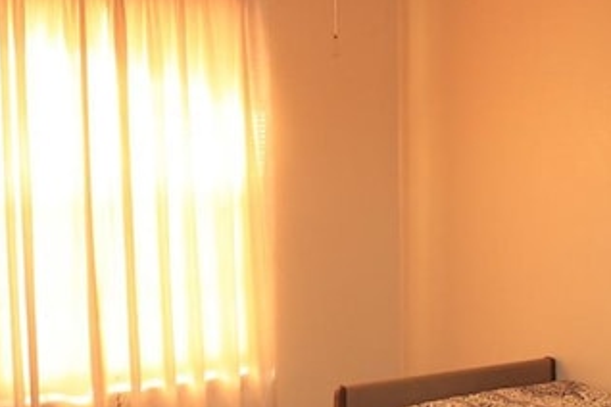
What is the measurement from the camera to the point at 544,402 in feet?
11.6

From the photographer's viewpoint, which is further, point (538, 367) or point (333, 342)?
point (333, 342)

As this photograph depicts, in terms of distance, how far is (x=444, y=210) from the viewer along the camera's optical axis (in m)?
4.62

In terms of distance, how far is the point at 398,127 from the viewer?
4.78 meters

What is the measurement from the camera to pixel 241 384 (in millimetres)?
4363

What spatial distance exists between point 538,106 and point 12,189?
7.06 feet

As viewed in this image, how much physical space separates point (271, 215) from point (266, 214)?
0.04 m

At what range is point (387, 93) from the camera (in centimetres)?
475

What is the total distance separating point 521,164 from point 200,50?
4.76ft

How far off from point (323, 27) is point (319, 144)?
1.76 ft

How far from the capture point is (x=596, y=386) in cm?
377

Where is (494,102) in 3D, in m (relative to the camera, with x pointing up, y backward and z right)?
(0.44, -4.29, 0.83)

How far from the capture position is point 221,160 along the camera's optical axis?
14.1ft

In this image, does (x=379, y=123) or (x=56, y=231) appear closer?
(x=56, y=231)

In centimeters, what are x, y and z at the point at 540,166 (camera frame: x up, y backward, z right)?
(15, -404, 98)

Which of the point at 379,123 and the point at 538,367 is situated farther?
the point at 379,123

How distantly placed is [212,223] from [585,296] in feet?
5.26

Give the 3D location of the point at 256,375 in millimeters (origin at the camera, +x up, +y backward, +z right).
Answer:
(-782, -4392, -223)

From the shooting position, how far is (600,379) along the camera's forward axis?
3766 mm

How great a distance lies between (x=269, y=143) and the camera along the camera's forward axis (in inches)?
175

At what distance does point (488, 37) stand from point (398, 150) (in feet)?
2.44
